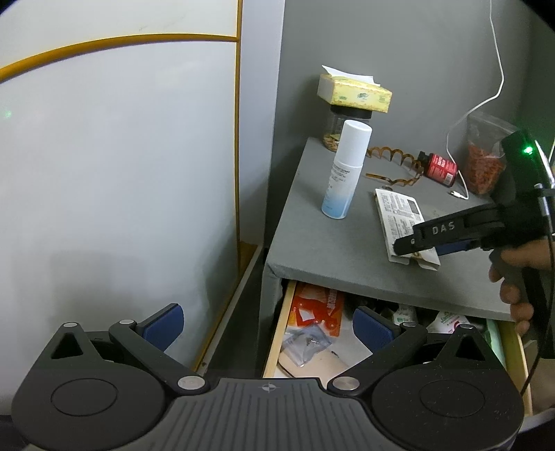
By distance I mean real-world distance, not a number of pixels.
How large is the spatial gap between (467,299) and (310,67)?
569mm

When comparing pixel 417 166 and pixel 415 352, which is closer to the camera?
pixel 415 352

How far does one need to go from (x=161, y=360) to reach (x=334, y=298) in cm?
33.6

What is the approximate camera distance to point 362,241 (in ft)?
0.959

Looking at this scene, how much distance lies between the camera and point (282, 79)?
0.511 metres

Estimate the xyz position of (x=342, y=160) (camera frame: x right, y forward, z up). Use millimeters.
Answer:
(101, 276, 106)

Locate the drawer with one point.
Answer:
[279,333]

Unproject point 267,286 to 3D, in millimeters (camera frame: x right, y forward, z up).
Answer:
(11, 300, -45)

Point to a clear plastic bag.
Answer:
[307,341]

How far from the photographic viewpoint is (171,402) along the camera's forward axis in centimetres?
5.1

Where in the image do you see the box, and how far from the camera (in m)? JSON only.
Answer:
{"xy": [398, 215], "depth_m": 0.315}

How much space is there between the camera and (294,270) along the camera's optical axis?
26.4cm

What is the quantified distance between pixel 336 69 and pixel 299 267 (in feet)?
1.653

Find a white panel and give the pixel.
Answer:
[121,173]

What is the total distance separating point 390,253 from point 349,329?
13.6cm

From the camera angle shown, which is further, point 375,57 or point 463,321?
point 375,57

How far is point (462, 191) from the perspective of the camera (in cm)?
42.4

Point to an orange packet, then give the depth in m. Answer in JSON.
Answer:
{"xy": [317, 305], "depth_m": 0.364}

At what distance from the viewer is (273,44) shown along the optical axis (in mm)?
447

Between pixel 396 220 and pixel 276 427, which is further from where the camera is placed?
pixel 396 220

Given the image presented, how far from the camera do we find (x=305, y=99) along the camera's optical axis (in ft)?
1.744

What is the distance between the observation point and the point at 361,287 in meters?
0.256
